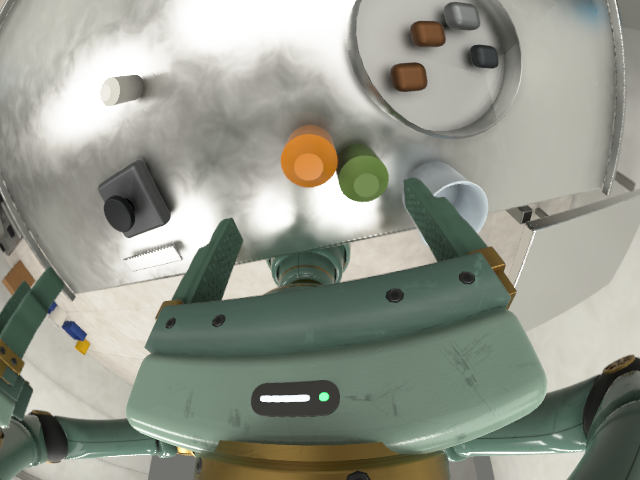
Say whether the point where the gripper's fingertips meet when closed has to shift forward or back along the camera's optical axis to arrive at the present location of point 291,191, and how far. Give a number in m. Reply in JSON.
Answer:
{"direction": "forward", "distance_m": 0.224}

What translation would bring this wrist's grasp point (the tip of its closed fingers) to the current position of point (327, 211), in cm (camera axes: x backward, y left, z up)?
(-24.6, -1.4, 2.9)

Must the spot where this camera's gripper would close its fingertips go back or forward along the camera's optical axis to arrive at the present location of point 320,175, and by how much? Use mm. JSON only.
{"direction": "forward", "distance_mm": 117}

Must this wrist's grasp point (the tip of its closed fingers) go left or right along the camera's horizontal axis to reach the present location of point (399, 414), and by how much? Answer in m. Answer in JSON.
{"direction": "right", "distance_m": 0.016}

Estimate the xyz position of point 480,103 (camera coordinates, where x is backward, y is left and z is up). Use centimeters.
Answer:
(-27.8, -25.0, 21.3)

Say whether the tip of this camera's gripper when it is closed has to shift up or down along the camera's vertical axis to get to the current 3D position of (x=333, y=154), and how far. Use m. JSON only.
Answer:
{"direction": "up", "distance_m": 0.081}

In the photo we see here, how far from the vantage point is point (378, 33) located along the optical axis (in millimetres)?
232

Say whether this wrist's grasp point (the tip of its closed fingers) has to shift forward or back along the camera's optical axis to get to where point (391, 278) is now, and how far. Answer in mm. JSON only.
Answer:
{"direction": "back", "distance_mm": 88}

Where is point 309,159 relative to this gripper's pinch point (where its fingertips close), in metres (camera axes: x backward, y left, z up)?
(-0.105, 0.010, 0.070)

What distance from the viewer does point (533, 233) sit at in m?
0.46

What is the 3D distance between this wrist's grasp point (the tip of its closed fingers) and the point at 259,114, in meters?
0.23

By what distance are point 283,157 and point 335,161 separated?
61mm

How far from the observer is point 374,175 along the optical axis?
278 millimetres

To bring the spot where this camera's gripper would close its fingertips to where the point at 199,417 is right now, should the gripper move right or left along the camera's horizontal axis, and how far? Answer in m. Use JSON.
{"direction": "left", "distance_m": 0.026}

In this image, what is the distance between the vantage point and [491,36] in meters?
0.21

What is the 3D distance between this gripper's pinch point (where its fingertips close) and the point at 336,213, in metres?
0.25

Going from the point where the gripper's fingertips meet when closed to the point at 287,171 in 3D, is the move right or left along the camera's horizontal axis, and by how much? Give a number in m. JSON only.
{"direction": "left", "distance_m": 0.037}

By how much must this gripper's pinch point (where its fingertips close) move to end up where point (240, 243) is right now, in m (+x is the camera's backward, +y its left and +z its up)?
(-0.006, 0.052, -0.021)

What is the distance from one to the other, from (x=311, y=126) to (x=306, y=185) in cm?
8.7

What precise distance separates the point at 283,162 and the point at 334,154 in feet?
0.20
